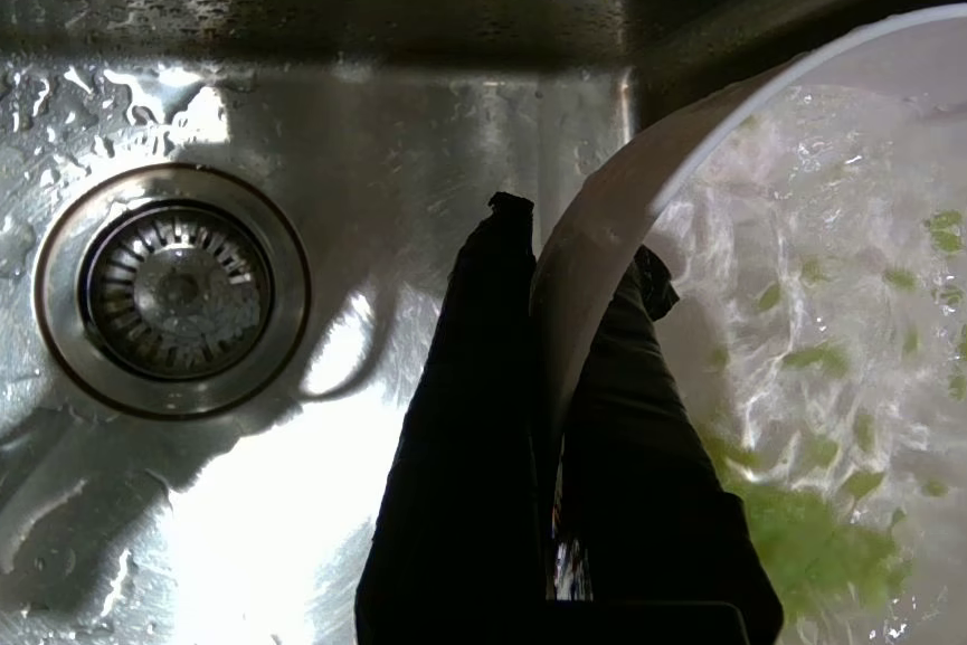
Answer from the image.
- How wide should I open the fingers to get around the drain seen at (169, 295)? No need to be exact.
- 113 millimeters
